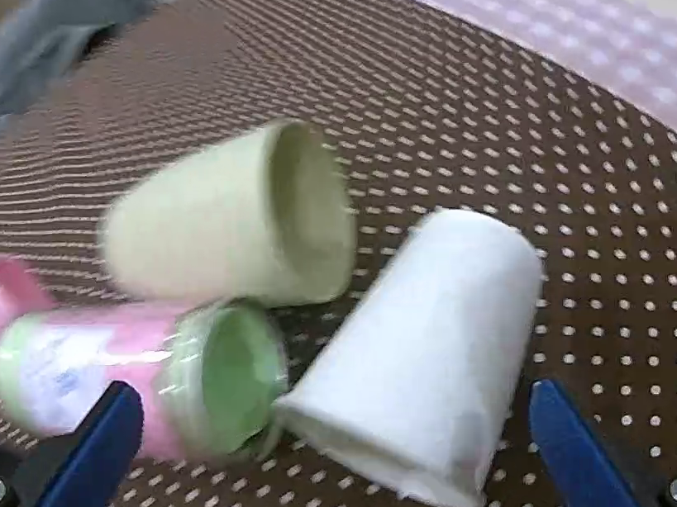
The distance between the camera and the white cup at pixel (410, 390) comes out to 5.1 in.
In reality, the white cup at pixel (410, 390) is 2.3 in wide.
